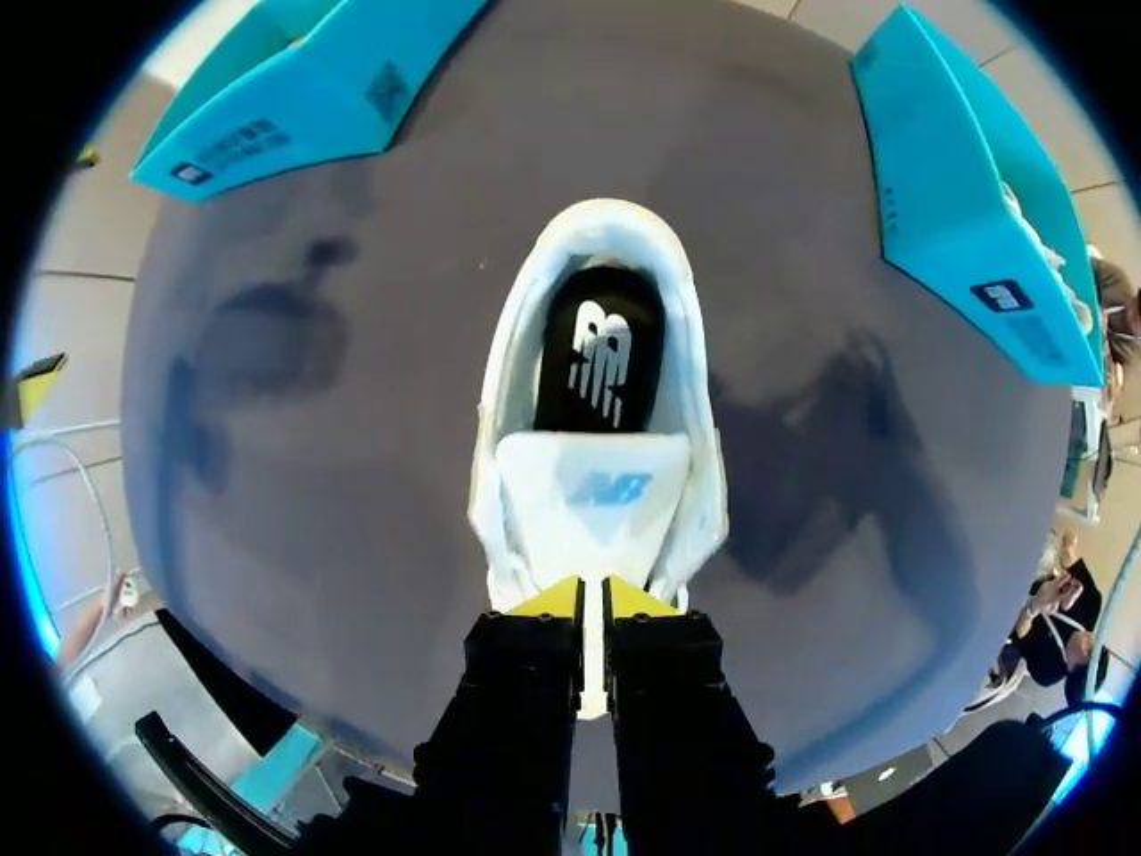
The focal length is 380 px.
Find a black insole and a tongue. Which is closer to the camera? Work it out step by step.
Black insole: at (603, 339), depth ≈ 17.9 cm
Tongue: at (592, 498), depth ≈ 12.2 cm
Compare the depths: 12.2 < 17.9
Answer: tongue
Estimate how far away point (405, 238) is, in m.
0.210
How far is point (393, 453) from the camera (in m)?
0.229
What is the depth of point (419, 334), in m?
0.220
